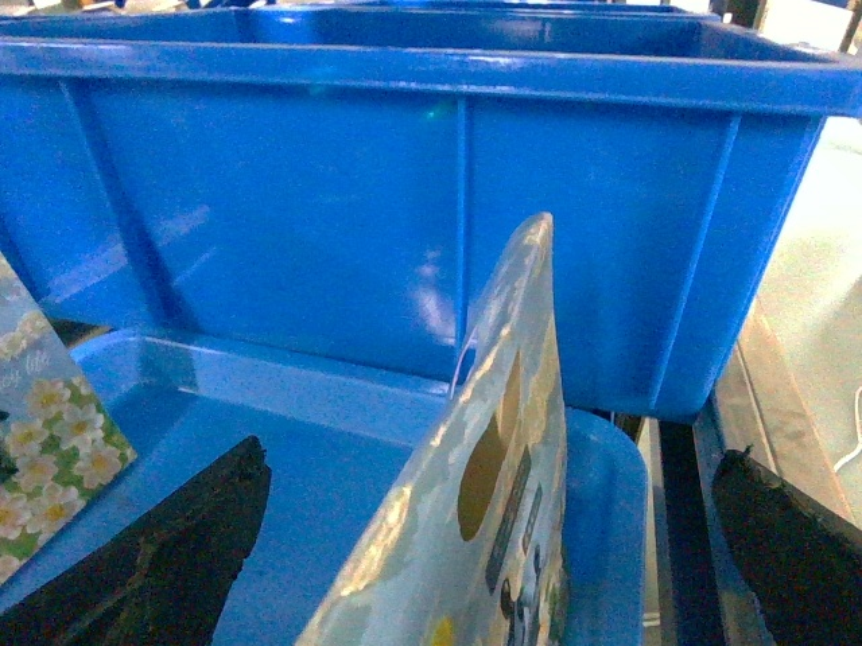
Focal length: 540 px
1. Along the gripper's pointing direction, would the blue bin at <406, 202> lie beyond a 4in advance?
Yes
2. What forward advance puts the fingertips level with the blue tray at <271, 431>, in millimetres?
That'd be 152mm.
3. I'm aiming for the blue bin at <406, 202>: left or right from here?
Left, no doubt.
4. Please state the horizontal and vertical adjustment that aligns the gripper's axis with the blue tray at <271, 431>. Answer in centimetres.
You'd move 10.6cm left and 12.3cm down.
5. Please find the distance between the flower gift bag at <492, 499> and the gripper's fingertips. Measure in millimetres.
Around 10mm to the flower gift bag at <492, 499>.
